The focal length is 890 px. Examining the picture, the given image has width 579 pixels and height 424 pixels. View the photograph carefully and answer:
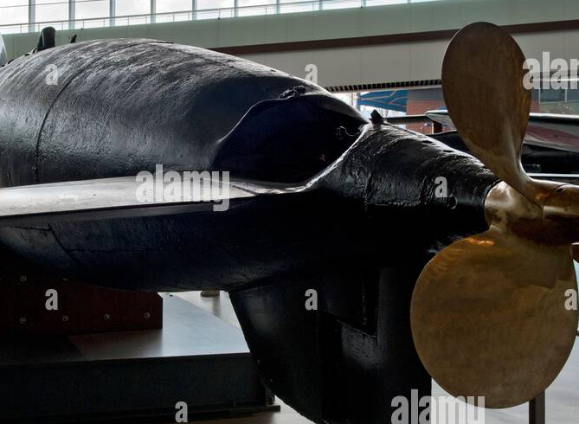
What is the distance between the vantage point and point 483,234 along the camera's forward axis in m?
2.65

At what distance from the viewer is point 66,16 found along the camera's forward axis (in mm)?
25600

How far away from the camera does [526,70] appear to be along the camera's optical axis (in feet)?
8.88

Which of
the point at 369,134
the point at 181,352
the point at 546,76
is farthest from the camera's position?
the point at 546,76

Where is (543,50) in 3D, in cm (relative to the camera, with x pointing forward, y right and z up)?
(2025, 547, 351)

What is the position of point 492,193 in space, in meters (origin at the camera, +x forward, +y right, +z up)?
(2.71, 0.59, 0.05)

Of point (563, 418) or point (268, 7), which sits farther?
point (268, 7)

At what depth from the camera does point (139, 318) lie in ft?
19.5

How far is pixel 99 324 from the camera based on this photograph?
19.2ft

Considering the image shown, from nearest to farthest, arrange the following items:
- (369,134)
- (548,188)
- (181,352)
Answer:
(548,188) < (369,134) < (181,352)

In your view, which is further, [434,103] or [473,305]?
[434,103]

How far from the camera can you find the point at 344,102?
3.74 metres

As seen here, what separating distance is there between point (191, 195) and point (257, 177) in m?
0.42

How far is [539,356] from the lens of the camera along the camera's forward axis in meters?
2.67

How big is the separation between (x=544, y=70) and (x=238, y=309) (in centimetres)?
1801

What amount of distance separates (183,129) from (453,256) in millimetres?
1535

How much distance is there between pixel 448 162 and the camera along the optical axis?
2953mm

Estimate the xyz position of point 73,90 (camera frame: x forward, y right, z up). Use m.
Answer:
(4.49, -1.11, 0.63)

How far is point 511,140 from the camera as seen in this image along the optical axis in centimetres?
255

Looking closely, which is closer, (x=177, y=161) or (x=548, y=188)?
(x=548, y=188)

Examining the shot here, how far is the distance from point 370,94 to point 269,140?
61.5 ft

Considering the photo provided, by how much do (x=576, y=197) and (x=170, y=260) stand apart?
1751 millimetres

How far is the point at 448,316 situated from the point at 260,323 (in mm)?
1465
